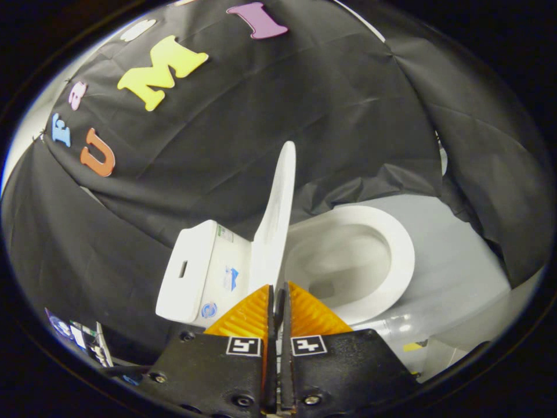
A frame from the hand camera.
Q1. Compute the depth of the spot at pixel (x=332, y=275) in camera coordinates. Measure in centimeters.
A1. 61.7 centimeters.

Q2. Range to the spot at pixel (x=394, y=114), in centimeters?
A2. About 58.9 centimeters from the camera.

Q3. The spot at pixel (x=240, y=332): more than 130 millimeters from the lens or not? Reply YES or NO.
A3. NO

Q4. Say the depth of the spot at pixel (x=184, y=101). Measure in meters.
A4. Depth: 0.592 meters.

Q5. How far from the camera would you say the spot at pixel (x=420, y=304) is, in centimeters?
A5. 43.4 centimeters.

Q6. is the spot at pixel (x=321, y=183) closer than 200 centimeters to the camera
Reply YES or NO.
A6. YES

